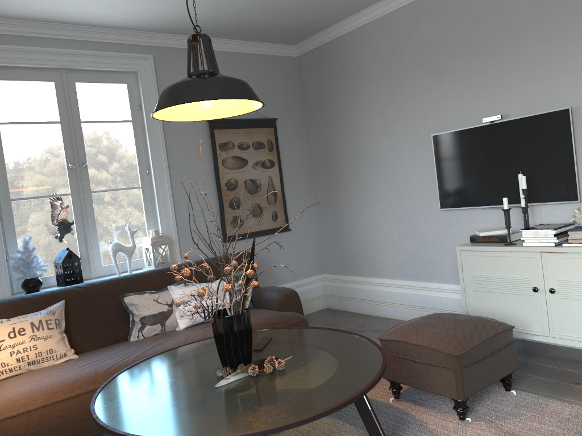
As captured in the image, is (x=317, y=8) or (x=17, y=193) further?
(x=317, y=8)

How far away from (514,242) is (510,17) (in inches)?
60.2

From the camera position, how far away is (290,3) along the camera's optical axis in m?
3.97

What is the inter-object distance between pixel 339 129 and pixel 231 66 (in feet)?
3.90

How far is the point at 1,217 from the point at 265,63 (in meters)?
2.75

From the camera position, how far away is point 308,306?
5.17m

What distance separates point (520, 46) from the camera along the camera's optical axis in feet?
11.2

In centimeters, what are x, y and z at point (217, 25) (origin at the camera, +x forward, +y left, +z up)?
(428, 62, 160)

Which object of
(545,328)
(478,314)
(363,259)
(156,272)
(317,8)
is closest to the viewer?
(545,328)

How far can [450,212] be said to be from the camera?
13.1ft

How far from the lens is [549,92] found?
3.29m

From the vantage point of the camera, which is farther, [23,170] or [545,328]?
[23,170]

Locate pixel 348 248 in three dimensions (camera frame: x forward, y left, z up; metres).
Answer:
(5.00, -0.57, -0.33)

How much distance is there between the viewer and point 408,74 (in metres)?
4.16

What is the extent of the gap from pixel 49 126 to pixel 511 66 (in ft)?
11.1

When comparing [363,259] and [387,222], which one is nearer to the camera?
[387,222]

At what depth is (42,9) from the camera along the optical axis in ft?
11.5

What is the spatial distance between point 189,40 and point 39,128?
2160mm

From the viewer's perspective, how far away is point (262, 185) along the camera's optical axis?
489 cm

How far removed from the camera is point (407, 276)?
4.45m

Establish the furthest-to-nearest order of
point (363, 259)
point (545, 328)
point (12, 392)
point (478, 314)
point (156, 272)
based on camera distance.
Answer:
point (363, 259) > point (156, 272) > point (478, 314) > point (545, 328) > point (12, 392)

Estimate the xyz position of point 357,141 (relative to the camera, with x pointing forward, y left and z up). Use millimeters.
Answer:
(4715, -625, 684)

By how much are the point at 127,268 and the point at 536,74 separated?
337cm
